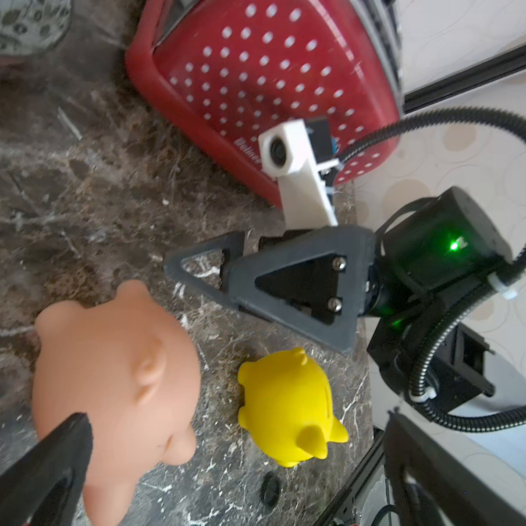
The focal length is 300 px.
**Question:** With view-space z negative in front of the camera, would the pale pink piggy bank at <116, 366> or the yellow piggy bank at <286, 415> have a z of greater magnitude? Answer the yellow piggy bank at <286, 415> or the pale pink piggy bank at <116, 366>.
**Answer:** the yellow piggy bank

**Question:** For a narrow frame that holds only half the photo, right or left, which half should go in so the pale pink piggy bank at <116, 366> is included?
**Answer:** left

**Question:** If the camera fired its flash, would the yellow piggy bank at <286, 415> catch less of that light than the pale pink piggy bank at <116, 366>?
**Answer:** yes

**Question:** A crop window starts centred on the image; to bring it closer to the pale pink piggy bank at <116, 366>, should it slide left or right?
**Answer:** left

